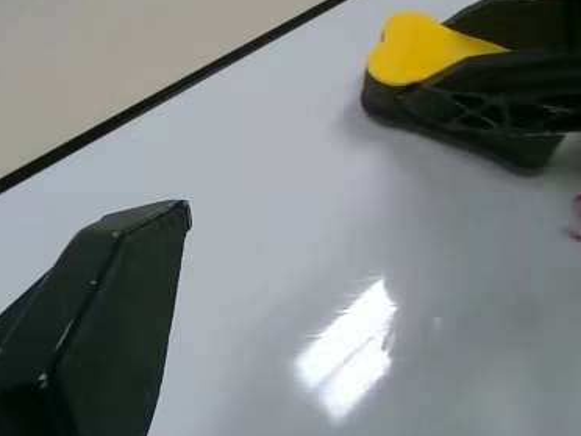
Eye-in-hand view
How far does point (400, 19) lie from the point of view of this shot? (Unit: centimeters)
21.7 centimeters

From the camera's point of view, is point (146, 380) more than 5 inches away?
no

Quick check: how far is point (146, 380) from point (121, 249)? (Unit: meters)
0.019 meters

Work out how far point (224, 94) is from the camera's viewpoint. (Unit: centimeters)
22.1 centimeters

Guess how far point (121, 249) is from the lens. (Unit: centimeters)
7.7 centimeters

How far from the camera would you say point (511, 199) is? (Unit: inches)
8.4 inches

